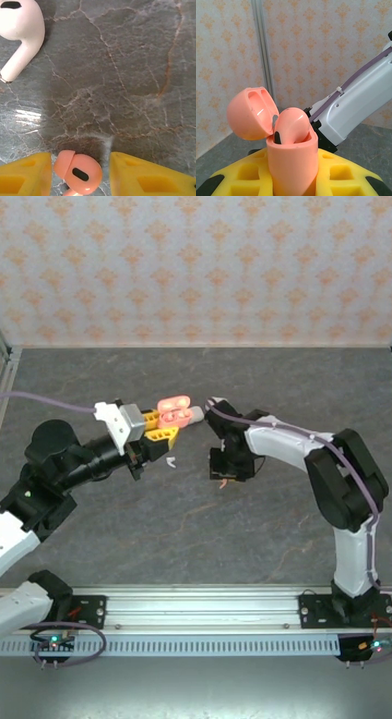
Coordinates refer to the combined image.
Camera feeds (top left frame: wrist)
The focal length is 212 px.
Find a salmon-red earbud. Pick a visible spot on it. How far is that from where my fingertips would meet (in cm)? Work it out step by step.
Where the fingertips would meet: at (80, 161), depth: about 9.3 cm
Salmon-red earbud: at (78, 173), depth: about 8.7 cm
Forward = object depth - fingertip depth = 8.7 - 9.3 = -0.6 cm
Right of the fingertips: about -0.1 cm
Down from the fingertips: about 0.3 cm
Distance = sqrt(forward^2 + right^2 + down^2) = sqrt((-0.6)^2 + (-0.1)^2 + 0.3^2) = 0.7 cm
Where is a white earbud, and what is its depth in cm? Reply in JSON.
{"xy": [14, 26], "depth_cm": 6.7}
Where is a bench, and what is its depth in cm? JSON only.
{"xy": [164, 61], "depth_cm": 7.5}
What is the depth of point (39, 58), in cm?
8.3
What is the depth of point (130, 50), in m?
0.075
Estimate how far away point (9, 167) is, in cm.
7.5
